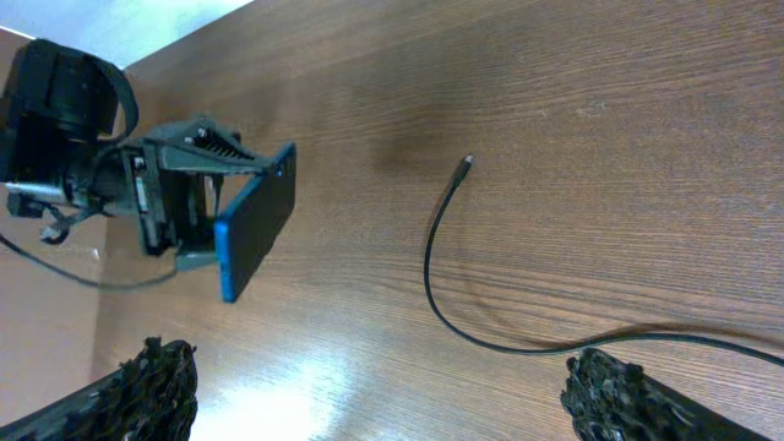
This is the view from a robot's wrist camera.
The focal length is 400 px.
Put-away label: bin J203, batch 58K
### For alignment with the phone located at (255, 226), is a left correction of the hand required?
yes

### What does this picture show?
A black robotic gripper holds a flat, dark, blue-edged object above a brown surface where a black cable lies.

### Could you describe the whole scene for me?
A brown wood-grain surface fills most of the view, with a thin black cable curving across it from the right edge. On the left, a black robotic gripper holds a flat dark object with a blue edge. Two dark, rough-textured tips poke in at the bottom, and bright light reflects off the surface near the lower left.

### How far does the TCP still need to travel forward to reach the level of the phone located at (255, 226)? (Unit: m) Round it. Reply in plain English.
Around 0.20 meters to go.

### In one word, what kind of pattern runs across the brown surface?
Woodgrain

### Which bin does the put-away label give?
The label gives bin J203.

